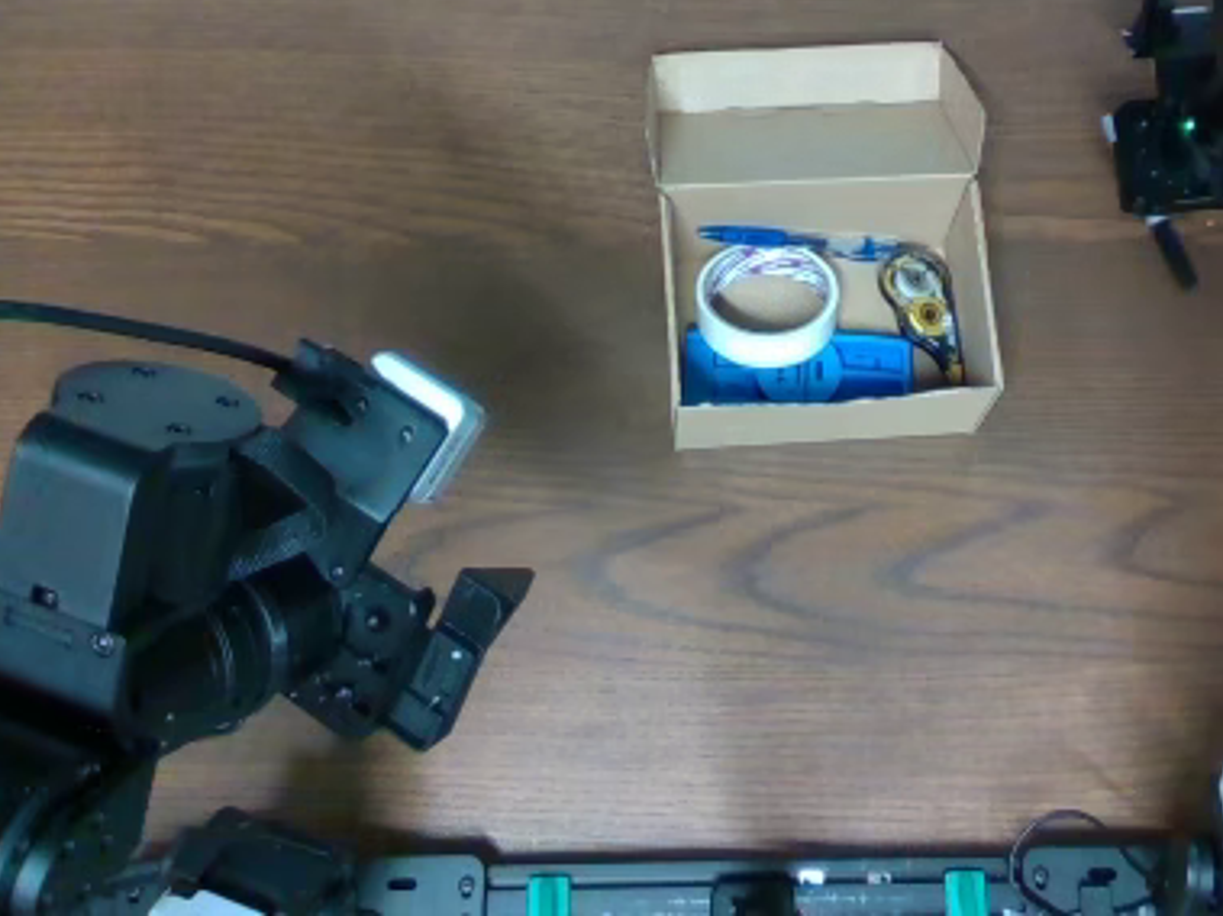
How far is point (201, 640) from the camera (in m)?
0.46
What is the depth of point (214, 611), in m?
0.47
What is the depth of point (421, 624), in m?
0.51
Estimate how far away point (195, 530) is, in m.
0.42
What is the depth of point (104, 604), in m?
0.40
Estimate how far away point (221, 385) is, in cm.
44.7
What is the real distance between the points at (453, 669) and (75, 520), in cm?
17.0
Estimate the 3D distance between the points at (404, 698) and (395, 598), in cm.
5.3
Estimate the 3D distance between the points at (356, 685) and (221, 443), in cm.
14.2
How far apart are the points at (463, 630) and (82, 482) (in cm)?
17.4
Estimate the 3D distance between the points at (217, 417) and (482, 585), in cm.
13.7
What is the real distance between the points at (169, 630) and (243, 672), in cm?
3.2
